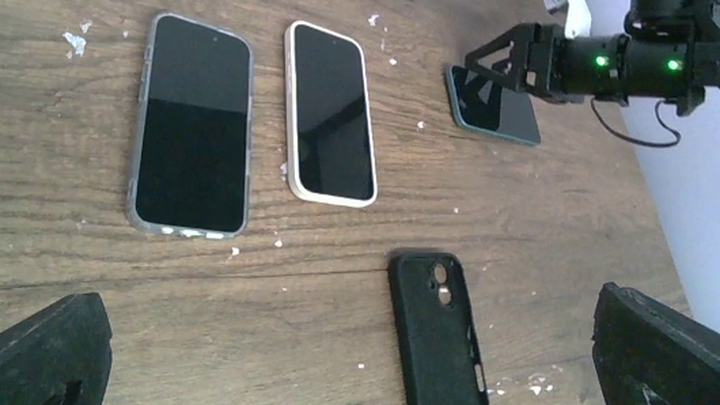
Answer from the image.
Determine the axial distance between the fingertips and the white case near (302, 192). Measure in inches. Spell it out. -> Ten inches.
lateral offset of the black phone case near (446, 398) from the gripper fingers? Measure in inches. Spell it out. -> Right three inches.
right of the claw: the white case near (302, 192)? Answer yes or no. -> No.
